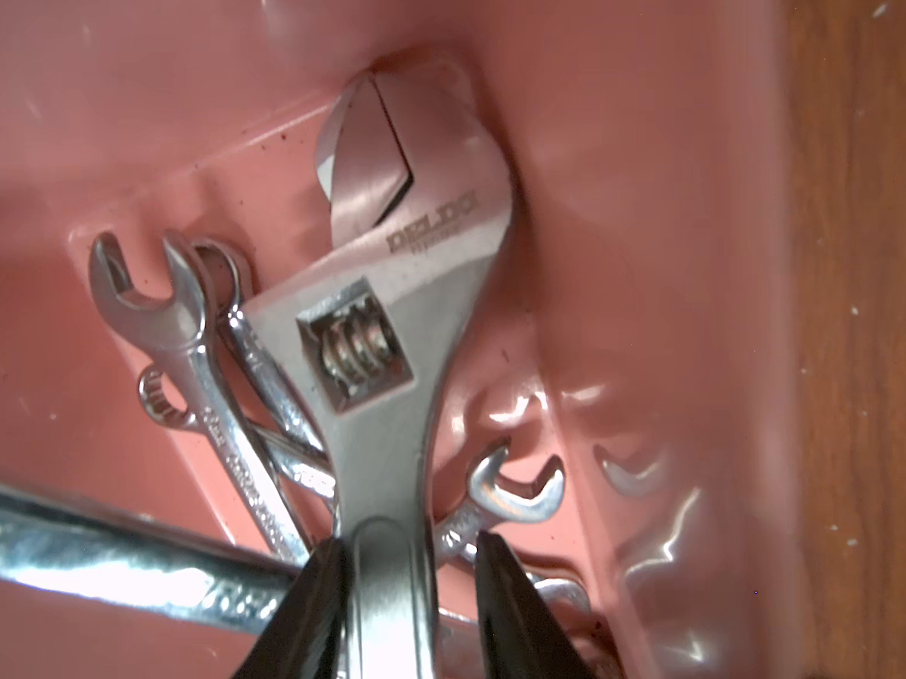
> What is the forward (approach-axis) distance from the jaw tips to the wrench at (168, 328)?
(1) 5 mm
(2) 40 mm
(3) 10 mm
(4) 20 mm
(2) 40 mm
> what's the side-to-side gap from the fingers to the wrench at (168, 328)
(1) left: 74 mm
(2) right: 74 mm
(1) left: 74 mm
